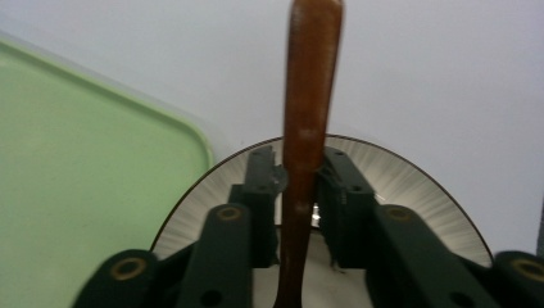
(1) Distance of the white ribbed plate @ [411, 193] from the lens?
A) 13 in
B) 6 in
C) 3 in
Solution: B) 6 in
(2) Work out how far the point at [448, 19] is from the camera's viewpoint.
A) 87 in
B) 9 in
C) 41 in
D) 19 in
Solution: B) 9 in
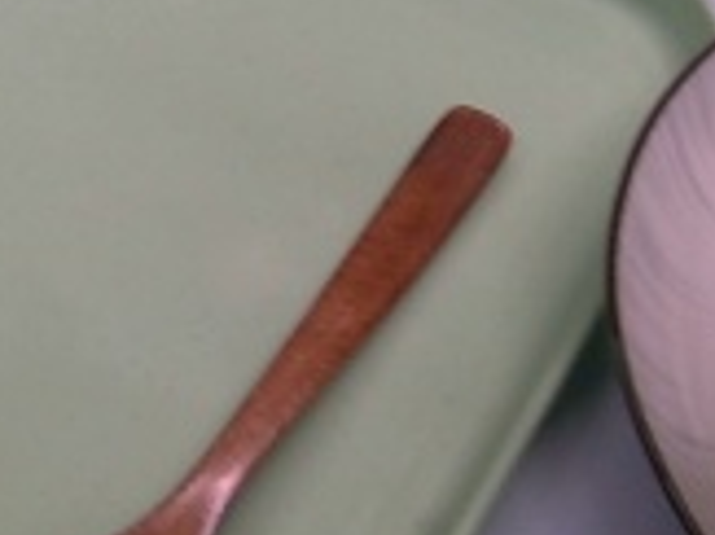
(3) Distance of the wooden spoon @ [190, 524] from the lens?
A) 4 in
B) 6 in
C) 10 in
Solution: B) 6 in
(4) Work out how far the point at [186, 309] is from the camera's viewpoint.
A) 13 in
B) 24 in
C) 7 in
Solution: C) 7 in
